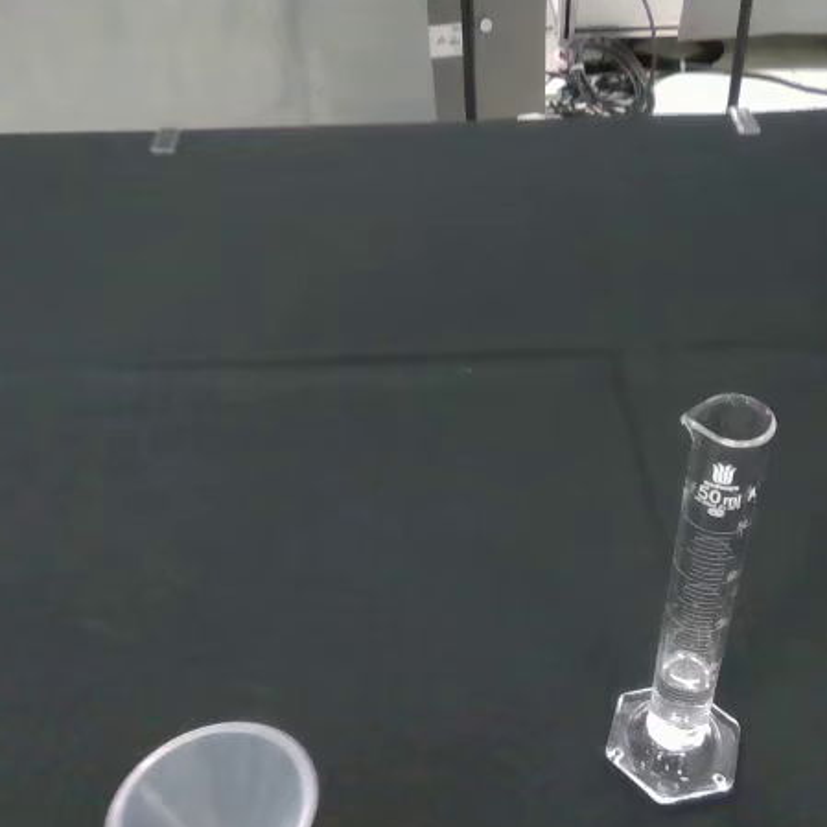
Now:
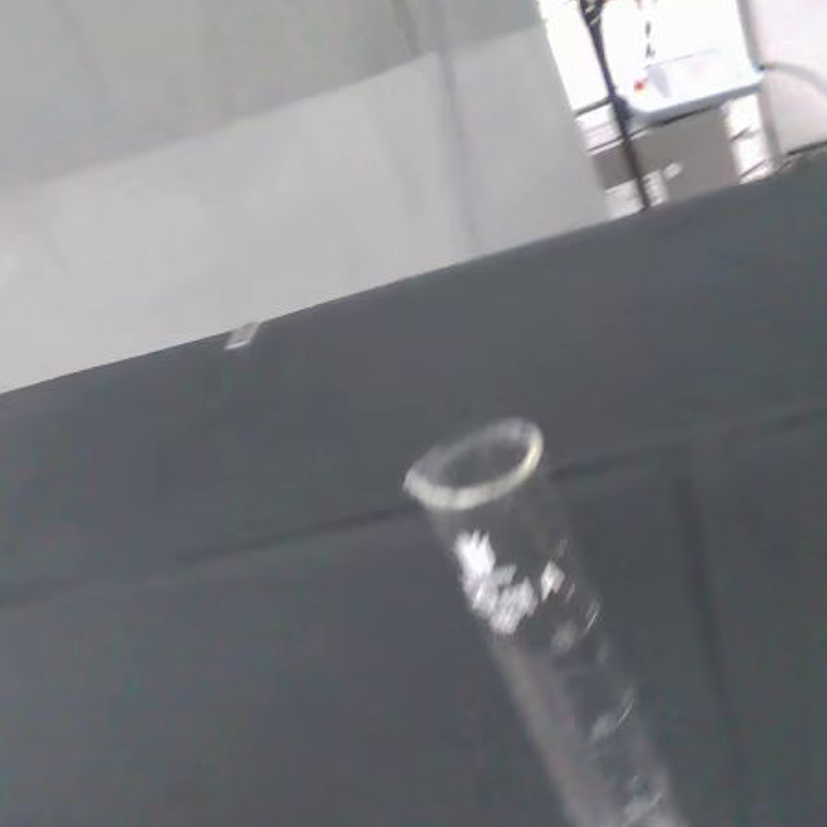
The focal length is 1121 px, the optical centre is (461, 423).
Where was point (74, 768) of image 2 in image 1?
[123, 529]
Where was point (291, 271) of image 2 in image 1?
[100, 28]
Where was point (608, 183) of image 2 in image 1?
[432, 20]
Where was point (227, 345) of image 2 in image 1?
[151, 147]
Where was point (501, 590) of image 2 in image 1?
[724, 494]
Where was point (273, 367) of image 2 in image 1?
[215, 182]
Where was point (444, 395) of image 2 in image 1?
[401, 255]
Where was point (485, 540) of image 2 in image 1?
[733, 470]
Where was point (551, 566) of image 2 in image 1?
[755, 487]
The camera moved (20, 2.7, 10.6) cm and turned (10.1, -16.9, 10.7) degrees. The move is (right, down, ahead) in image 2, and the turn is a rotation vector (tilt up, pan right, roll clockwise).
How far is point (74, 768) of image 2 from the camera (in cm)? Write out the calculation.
In image 1: (123, 529)
Lens distortion: small
Corrected for the turn = (123, 529) rotated by (-10.1, 16.9, -10.7) degrees = (500, 756)
Shift in x = 500 - 74 = 426 px
Pixels from centre = 500 - 461 = 39 px
Depth = (focal length * move right - pixels from centre * move ahead) / shift = (1121 * 20 - 39 * 10.6) / 426 = (22420 - 413.4) / 426 = 22006.6 / 426 = 51.7 cm
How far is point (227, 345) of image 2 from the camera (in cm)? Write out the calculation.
In image 1: (151, 147)
Lens distortion: small
Corrected for the turn = (151, 147) rotated by (-10.1, 16.9, -10.7) degrees = (467, 385)
Shift in x = 467 - 227 = 240 px
Pixels from centre = 467 - 461 = 6 px
Depth = (focal length * move right - pixels from centre * move ahead) / shift = (1121 * 20 - 6 * 10.6) / 240 = (22420 - 63.6) / 240 = 22356.4 / 240 = 93.2 cm
